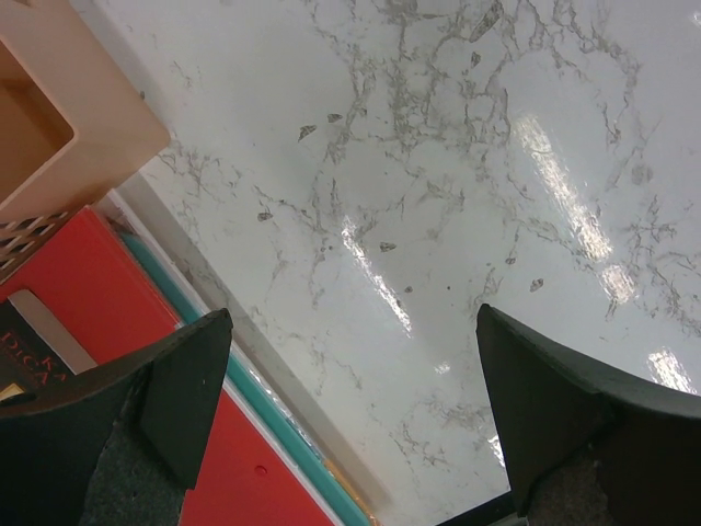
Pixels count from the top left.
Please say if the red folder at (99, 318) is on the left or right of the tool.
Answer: left
